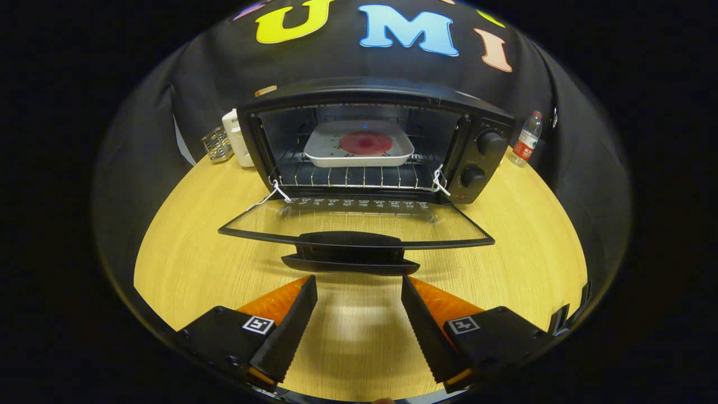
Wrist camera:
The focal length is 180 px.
the round wooden tabletop @ x=505, y=258 depth:
8.1 inches.
pixel x=262, y=85 depth:
17.6 inches.
pixel x=228, y=198 depth:
11.2 inches.
pixel x=228, y=161 depth:
14.6 inches.
